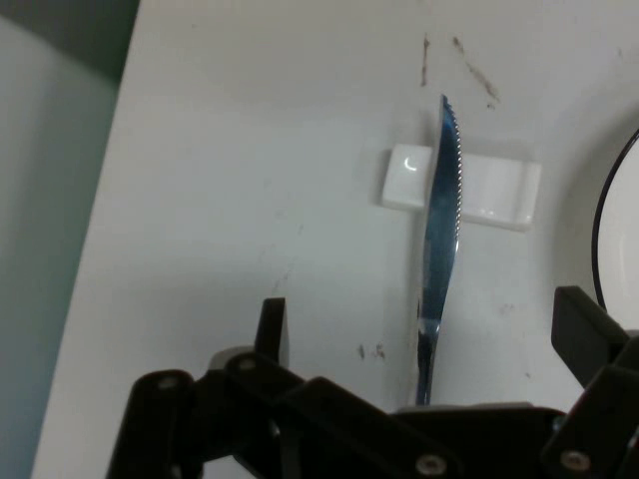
Depth to point [201, 368], please. Tell me briefly. Answer: Point [201, 368] has a depth from the camera of 32.6 centimeters.
Compare the depth of point [482, 276] and point [179, 397]; which is closer to the camera? Tell me briefly. Answer: Comparing point [482, 276] with point [179, 397], the nearer to the camera is point [179, 397].
How far from the knife at [439, 249] is point [555, 276]? Tell me briefly. Answer: The segment joining point [555, 276] and the knife at [439, 249] has a length of 5.6 centimeters.
